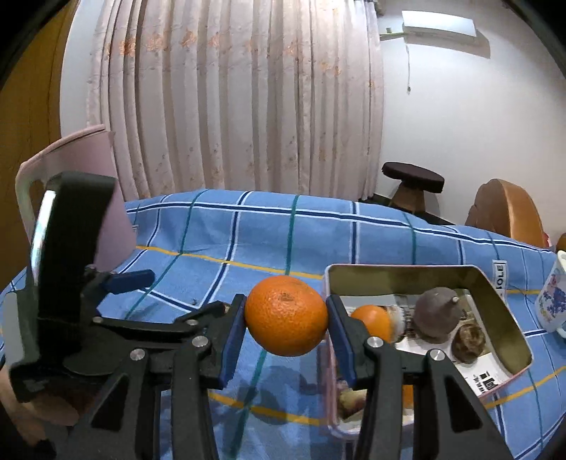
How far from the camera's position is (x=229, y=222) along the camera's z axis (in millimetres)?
287

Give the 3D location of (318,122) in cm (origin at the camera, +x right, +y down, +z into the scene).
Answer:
(23.4, -84.2, 133.9)

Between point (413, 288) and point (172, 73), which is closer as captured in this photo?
point (413, 288)

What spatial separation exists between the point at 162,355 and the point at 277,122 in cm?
130.8

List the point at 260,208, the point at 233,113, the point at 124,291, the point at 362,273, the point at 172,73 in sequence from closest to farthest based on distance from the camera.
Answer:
the point at 124,291 < the point at 362,273 < the point at 260,208 < the point at 172,73 < the point at 233,113

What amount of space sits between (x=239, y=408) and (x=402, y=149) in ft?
8.21

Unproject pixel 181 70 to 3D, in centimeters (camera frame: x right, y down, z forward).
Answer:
(-44.8, -74.6, 63.1)

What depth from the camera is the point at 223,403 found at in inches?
4.95

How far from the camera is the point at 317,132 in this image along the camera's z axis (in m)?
1.36

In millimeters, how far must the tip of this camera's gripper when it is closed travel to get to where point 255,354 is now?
74

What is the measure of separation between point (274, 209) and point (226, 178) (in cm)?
93.5

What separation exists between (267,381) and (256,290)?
0.298 ft

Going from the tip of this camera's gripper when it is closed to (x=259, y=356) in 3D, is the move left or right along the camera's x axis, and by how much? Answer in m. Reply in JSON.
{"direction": "left", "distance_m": 0.023}

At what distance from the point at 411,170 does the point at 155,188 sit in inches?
75.67

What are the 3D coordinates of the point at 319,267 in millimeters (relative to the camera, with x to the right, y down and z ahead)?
(41, 28, 254)

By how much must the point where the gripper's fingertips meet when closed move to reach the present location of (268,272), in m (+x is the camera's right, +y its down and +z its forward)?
(-0.021, -0.002, 0.125)

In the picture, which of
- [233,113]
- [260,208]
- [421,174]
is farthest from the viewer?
[421,174]

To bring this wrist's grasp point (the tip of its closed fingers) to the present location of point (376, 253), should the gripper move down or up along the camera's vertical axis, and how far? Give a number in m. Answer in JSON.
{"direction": "up", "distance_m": 0.025}

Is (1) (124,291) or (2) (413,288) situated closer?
(1) (124,291)

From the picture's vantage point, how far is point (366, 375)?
0.203 feet

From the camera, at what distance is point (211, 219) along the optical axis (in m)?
0.29

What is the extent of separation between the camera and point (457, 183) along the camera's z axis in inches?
66.03

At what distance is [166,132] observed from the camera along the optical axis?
73.9cm

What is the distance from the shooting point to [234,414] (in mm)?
119

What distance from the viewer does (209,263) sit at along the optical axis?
265mm

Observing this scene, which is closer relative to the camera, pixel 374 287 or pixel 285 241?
pixel 374 287

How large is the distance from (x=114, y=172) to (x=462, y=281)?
50.8cm
